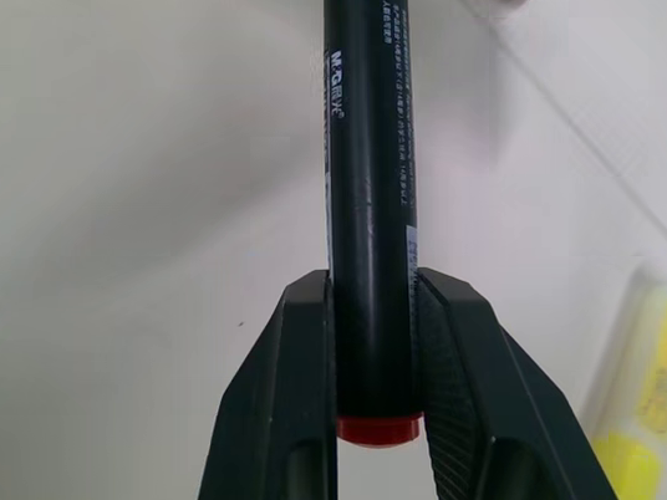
> Tell me how far it is between the spot at (x=448, y=319) and the spot at (x=8, y=299). Answer in centimetres. Leave out the unit.
13.8
> Tell me how far it is between the spot at (x=212, y=230) and the short bright yellow highlighter @ (x=648, y=422). Answer in centimetres. Leave out the unit.
20.1
> Tell me how far it is between the spot at (x=412, y=358) and the spot at (x=354, y=440). Answer in centimetres. Leave out the unit.
1.7
